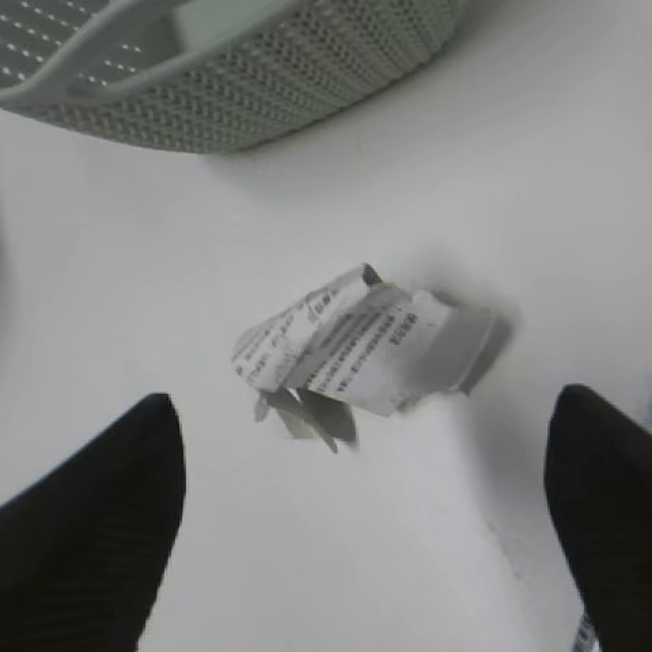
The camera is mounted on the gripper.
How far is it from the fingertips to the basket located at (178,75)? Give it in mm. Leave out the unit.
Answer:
100
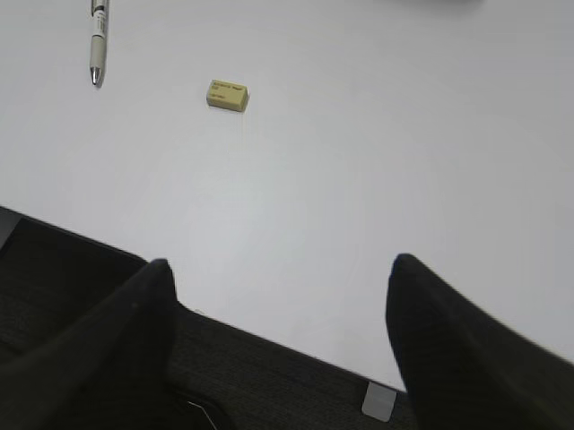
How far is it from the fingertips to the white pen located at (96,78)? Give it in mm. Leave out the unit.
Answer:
353
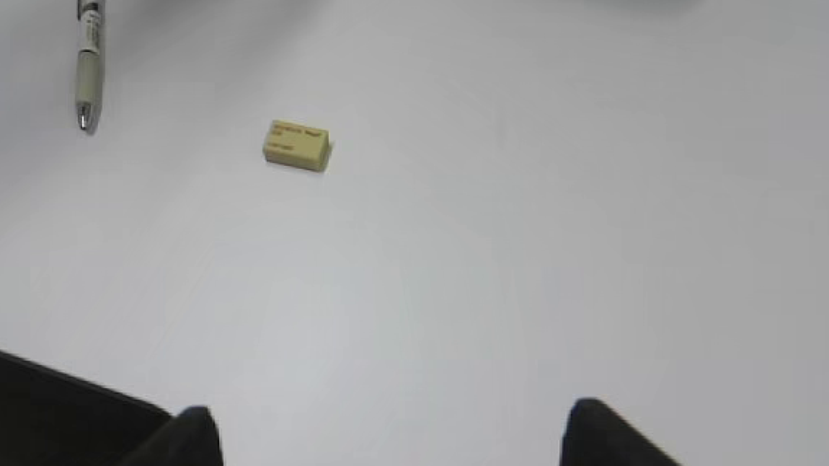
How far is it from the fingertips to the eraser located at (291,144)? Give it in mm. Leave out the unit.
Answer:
290
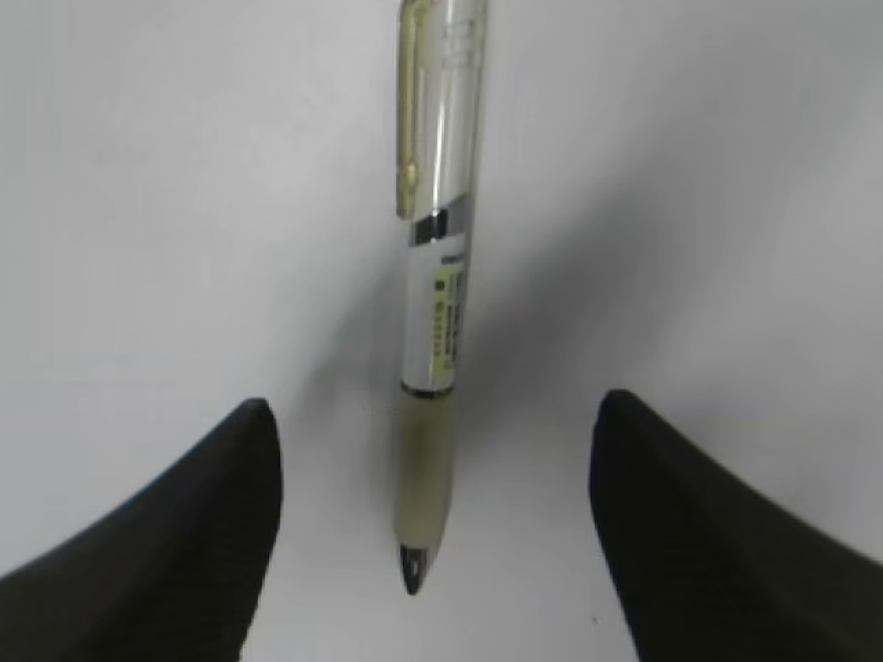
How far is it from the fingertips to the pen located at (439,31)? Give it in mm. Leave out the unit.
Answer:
74
